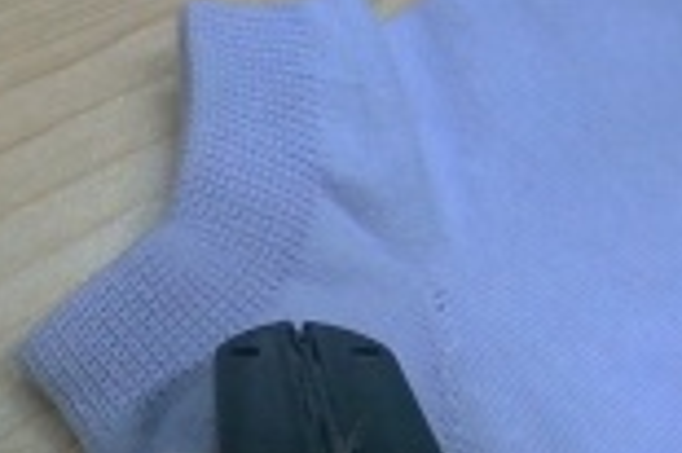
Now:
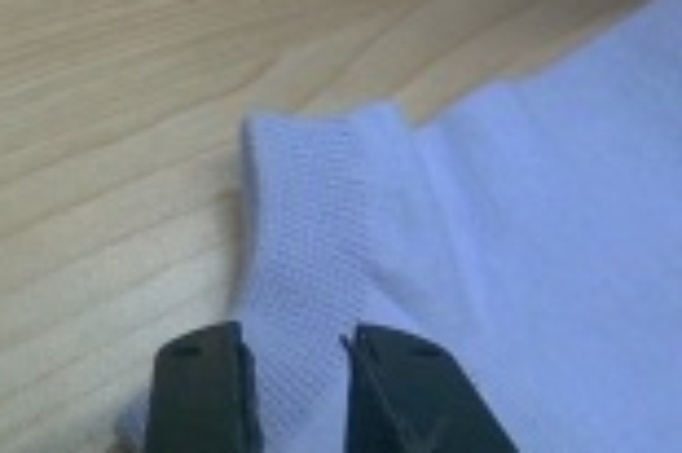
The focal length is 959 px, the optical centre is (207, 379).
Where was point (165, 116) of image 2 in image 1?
[122, 34]
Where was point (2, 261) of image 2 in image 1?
out of view
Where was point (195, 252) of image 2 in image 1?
[159, 190]
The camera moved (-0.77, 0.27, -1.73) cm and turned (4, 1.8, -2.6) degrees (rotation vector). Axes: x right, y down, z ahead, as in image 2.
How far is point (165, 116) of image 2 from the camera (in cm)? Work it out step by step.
Same point in image 1: (122, 34)
Lens distortion: small
Without the rotation = (122, 34) rotated by (-4, -1.8, 2.6) degrees = (108, 103)
Parallax in x = 108 - 165 = -57 px
Pixels from centre = 108 - 207 = -99 px
Depth = (focal length * move right - pixels from centre * move ahead) / parallax = (959 * (-0.77) - (-99) * (-1.73)) / (-57) = (-738.43 - 171.27) / (-57) = -909.7 / (-57) = 16.0 cm
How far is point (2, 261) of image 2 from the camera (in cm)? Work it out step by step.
Same point in image 1: out of view, so can't triangulate
Depth: about 14.1 cm
